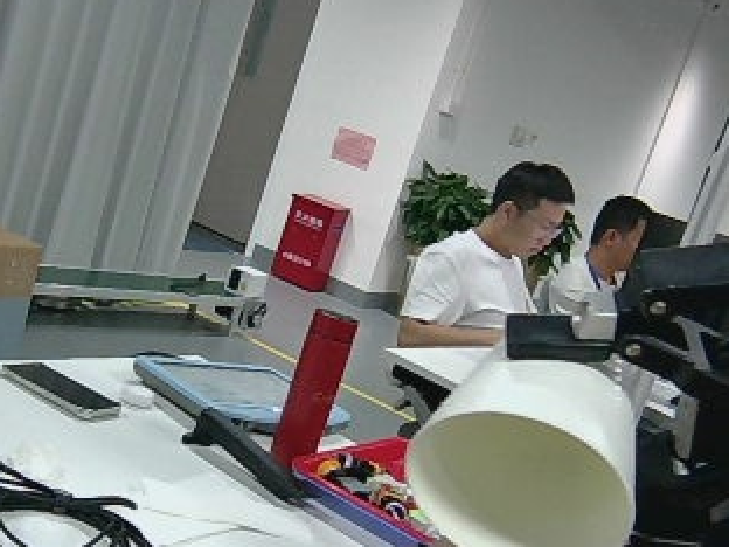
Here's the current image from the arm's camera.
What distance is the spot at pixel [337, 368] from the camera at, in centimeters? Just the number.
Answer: 144.1
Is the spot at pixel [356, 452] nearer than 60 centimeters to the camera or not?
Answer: no
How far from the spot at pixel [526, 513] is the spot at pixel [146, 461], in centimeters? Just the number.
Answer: 93.6
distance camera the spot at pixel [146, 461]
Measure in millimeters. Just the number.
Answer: 1306
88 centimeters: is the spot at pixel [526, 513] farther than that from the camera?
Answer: no
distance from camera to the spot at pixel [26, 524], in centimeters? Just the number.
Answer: 104.5
